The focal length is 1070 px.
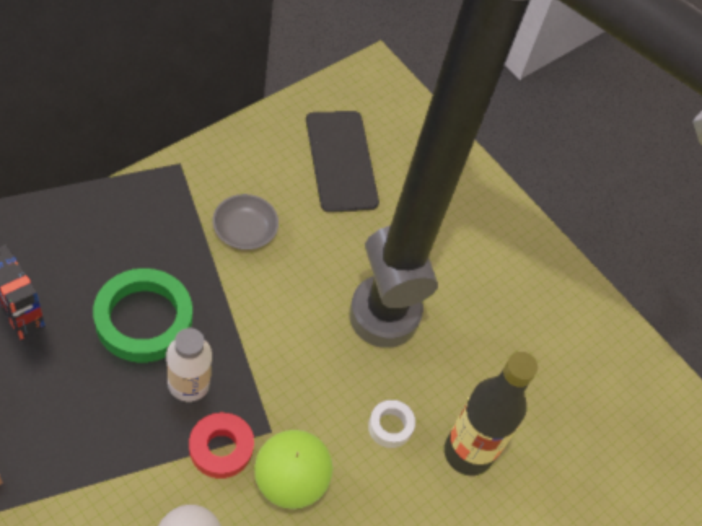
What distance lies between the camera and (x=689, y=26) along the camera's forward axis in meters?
0.77

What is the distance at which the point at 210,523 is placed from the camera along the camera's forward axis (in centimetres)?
108.2

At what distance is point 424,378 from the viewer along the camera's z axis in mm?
1259

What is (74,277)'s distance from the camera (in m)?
1.27

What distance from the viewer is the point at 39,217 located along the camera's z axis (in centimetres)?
130.3

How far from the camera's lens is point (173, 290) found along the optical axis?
124.9cm

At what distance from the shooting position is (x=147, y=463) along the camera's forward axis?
116.6 cm

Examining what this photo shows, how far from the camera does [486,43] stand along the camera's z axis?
0.85m
